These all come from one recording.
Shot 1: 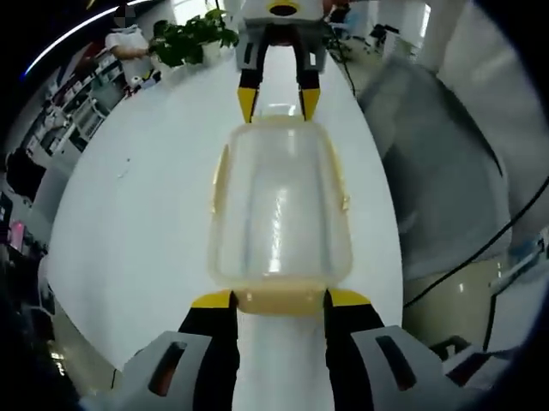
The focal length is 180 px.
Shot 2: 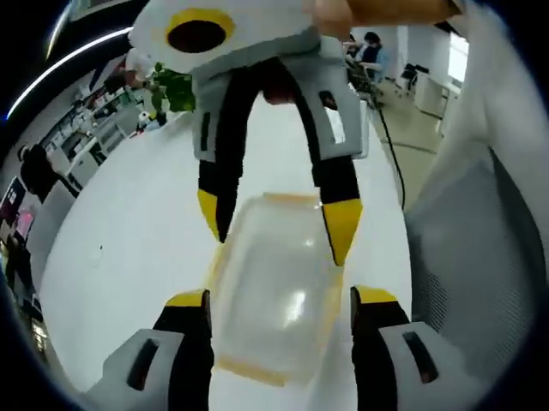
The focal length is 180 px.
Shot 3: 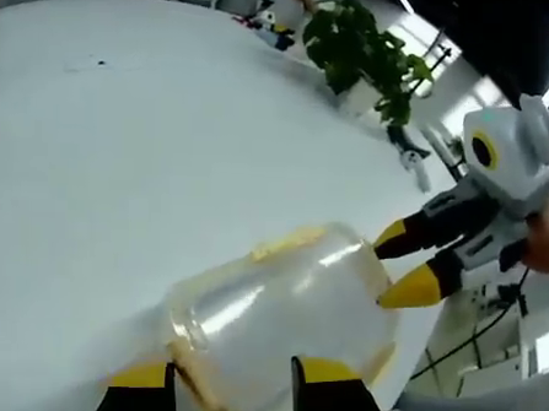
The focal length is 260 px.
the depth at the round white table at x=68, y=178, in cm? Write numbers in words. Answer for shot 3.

Seventeen centimetres.

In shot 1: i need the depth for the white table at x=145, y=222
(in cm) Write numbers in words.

Twenty-six centimetres.

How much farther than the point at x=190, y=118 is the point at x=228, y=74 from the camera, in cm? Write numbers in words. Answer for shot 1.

Eleven centimetres.

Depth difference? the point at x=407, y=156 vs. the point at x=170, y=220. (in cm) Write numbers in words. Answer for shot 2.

One hundred twenty centimetres.

